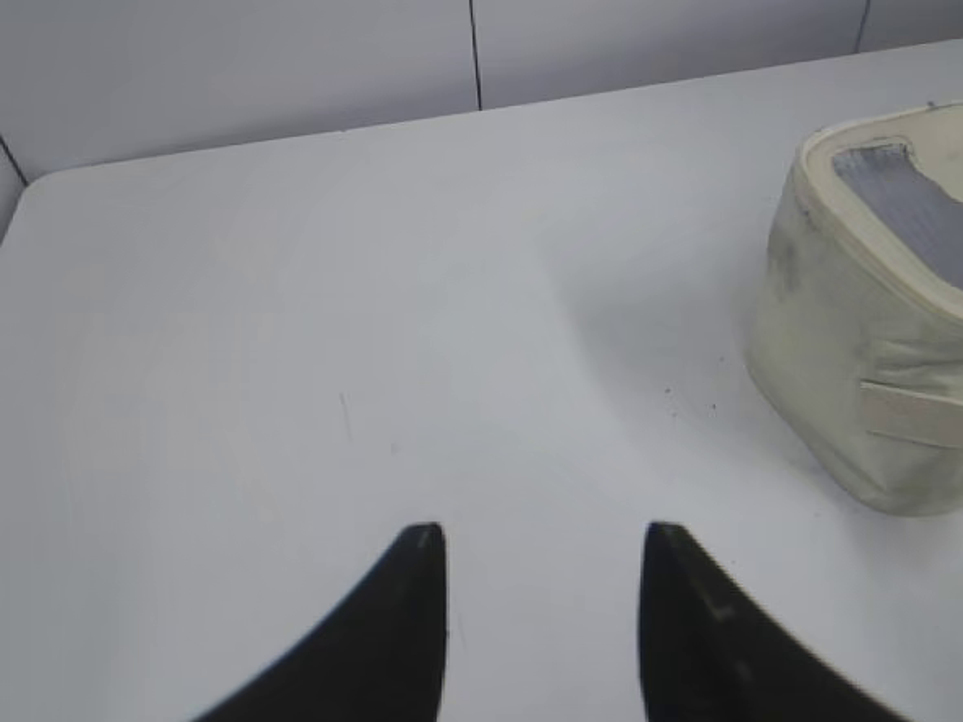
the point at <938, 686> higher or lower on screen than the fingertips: lower
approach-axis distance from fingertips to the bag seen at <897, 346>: 23 cm
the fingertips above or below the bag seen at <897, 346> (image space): below
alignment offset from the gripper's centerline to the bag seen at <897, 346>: 16 cm to the right / 4 cm down
